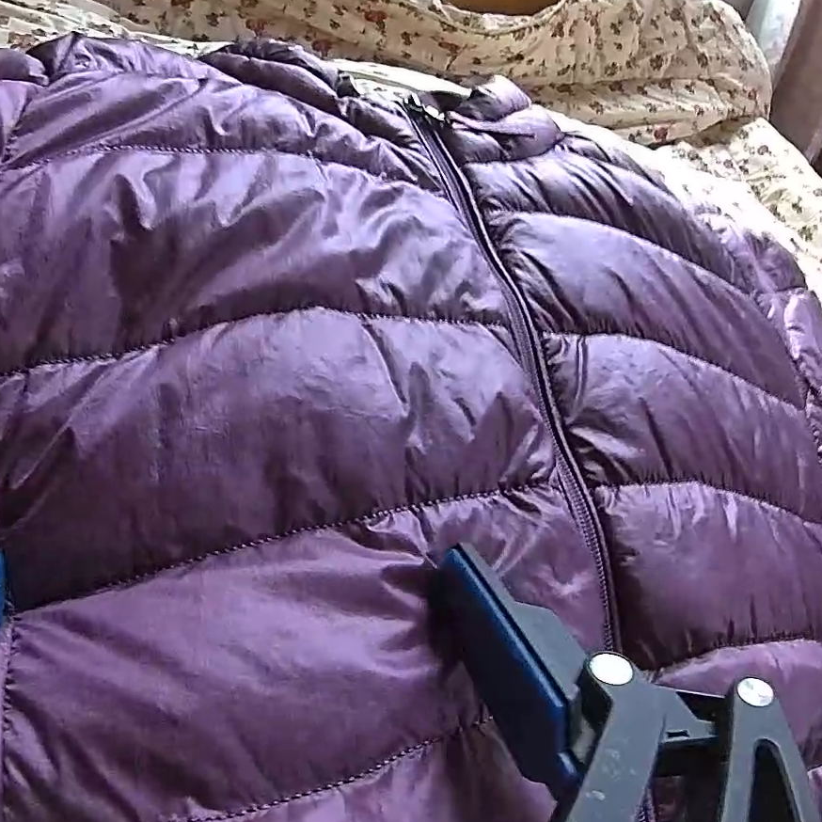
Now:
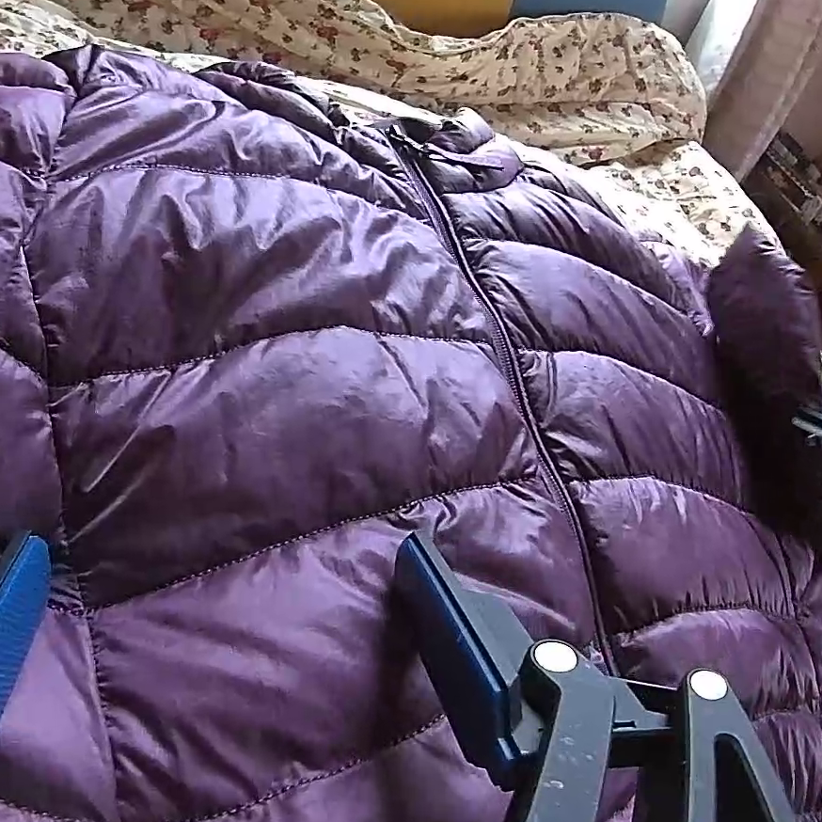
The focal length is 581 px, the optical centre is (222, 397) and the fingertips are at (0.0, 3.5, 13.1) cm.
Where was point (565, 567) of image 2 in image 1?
[578, 592]
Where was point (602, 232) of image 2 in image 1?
[649, 203]
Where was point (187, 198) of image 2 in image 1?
[145, 177]
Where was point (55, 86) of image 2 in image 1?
[27, 77]
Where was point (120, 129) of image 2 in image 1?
[82, 113]
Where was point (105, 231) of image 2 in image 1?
[48, 215]
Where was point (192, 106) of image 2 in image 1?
[169, 85]
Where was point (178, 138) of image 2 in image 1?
[148, 118]
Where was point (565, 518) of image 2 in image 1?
[584, 532]
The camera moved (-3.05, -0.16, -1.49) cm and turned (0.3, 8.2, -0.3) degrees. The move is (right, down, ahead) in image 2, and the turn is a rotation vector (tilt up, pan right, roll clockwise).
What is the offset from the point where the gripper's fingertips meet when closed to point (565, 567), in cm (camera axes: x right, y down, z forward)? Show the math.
Match in image 1: (578, 592)
Lens distortion: too large to triangulate
Depth by eye ≈ 14.0 cm
Right of the camera ≈ 9.8 cm
Down from the camera ≈ 4.9 cm
Offset = (right, down, depth) - fingertips = (9.8, 4.9, 14.0) - (0.0, 3.5, 13.1) = (9.8, 1.4, 0.9) cm
Between the fingers? no
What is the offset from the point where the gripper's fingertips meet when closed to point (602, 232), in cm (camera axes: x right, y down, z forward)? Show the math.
Match in image 1: (649, 203)
Lens distortion: too large to triangulate
Depth by eye ≈ 24.1 cm
Right of the camera ≈ 19.4 cm
Down from the camera ≈ -8.4 cm
Offset = (right, down, depth) - fingertips = (19.4, -8.4, 24.1) - (0.0, 3.5, 13.1) = (19.4, -11.9, 11.0) cm
Between the fingers? no
